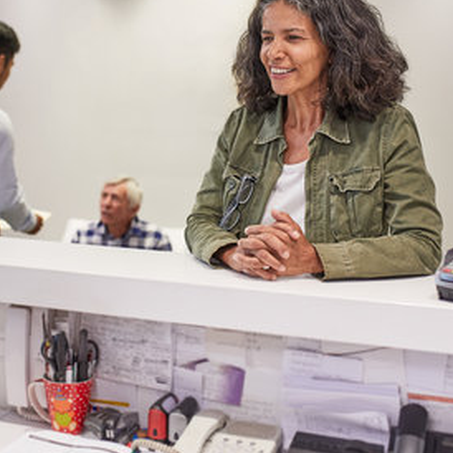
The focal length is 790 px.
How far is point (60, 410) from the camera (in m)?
1.407
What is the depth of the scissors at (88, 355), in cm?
145.2
